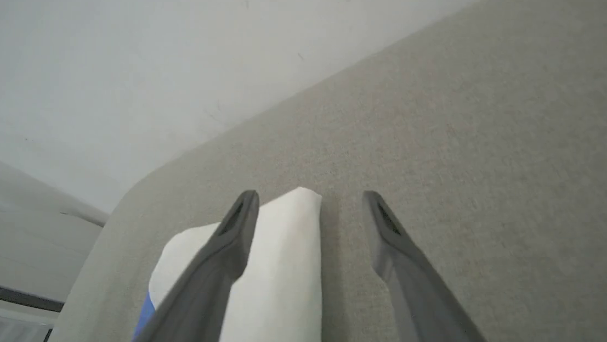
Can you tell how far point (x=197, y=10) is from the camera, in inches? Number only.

18.4

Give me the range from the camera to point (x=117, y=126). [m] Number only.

0.700

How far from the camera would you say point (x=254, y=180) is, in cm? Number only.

31.6

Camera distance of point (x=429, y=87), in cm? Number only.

24.1

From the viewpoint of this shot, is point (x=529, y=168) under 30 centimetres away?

yes

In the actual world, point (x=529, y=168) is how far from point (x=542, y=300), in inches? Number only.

2.9

